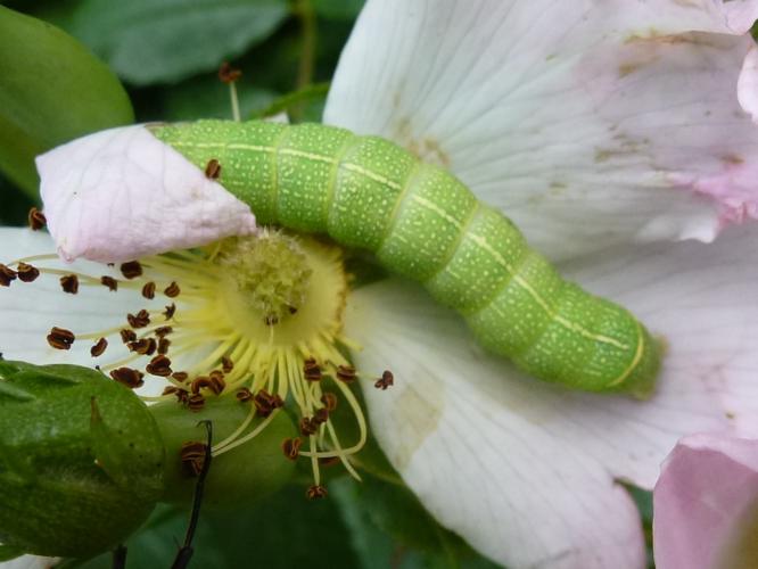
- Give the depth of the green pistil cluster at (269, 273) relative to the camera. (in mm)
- The camera is 87 mm from the green pistil cluster at (269, 273).
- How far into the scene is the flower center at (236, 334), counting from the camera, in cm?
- Depth: 9.0 cm.
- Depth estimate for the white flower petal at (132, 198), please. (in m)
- 0.078 m from the camera.
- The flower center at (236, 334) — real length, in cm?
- I'd guess 2.0 cm.
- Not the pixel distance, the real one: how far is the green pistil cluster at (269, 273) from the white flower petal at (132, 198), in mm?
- About 11 mm.
